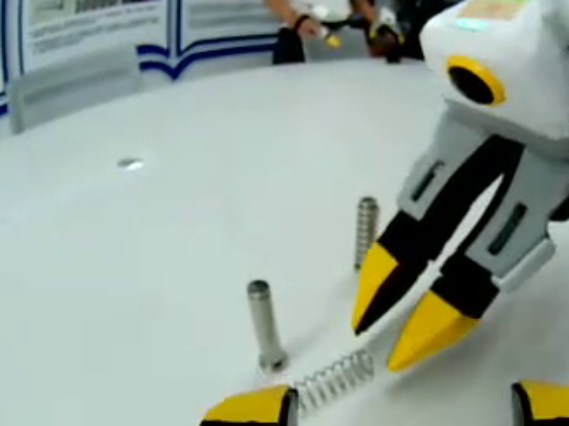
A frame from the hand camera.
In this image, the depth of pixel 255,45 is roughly 245.1 cm.
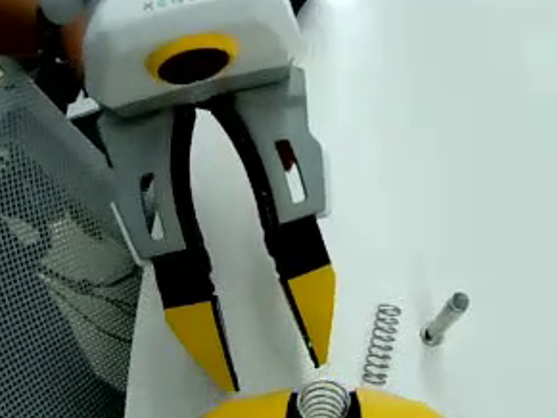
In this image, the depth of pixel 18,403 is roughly 19.2 cm.
